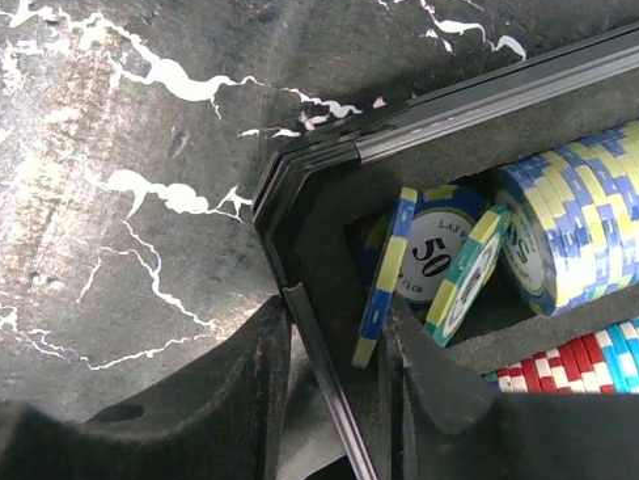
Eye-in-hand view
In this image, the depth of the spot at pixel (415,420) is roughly 79 millimeters.
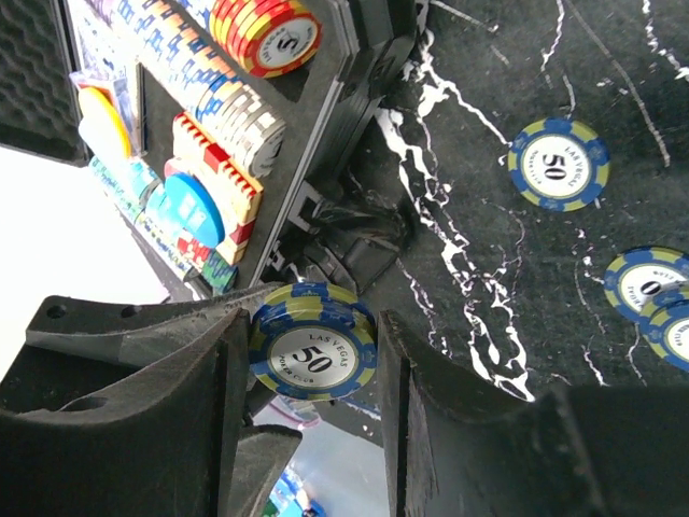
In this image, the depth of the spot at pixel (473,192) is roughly 227 millimeters.
